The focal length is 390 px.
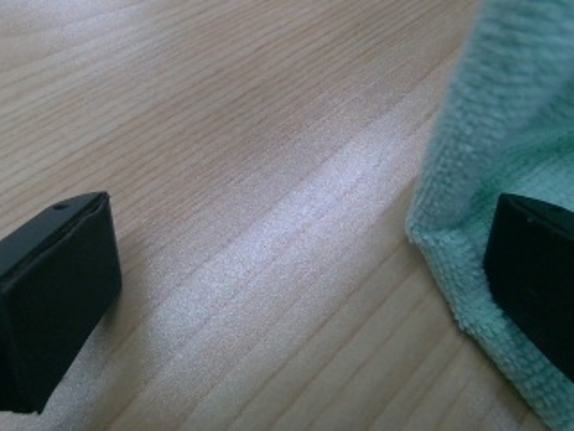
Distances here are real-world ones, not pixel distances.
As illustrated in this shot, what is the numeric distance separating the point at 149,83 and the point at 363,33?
0.07 meters

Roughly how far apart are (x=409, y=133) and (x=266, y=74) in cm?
4.8

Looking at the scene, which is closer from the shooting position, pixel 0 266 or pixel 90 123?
pixel 0 266

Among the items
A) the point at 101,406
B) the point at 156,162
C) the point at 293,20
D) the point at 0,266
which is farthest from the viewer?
the point at 293,20

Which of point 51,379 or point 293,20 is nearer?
point 51,379

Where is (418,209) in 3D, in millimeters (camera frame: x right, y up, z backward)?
(30, 1, -90)

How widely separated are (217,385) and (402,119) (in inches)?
3.56

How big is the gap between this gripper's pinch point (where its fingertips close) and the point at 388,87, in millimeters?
50

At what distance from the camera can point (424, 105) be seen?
122mm

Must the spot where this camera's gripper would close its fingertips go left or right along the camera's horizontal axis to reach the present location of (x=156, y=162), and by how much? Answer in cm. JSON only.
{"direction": "left", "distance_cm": 3.9}

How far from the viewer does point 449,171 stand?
80 millimetres

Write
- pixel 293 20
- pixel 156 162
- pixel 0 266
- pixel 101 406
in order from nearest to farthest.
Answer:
1. pixel 0 266
2. pixel 101 406
3. pixel 156 162
4. pixel 293 20

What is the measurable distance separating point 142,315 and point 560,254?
8.7cm

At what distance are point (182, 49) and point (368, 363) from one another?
11.0cm

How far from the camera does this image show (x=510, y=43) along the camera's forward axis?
0.228ft

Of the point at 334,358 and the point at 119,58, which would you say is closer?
the point at 334,358

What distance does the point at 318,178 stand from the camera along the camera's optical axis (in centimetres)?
11.0

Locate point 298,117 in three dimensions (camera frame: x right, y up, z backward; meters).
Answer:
(0.003, 0.030, -0.118)

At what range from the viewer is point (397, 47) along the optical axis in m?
0.13

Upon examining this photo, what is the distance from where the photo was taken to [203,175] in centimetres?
10.8

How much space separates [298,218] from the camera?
0.10 metres

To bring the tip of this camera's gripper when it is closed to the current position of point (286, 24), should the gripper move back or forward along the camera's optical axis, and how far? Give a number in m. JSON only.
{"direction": "forward", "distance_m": 0.026}

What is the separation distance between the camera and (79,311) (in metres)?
0.07

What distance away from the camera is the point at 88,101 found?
0.382ft

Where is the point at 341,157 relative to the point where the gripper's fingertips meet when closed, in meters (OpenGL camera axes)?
(0.014, 0.012, -0.005)

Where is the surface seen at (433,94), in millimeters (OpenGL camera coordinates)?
(46, 38, -124)

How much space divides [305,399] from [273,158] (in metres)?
0.06
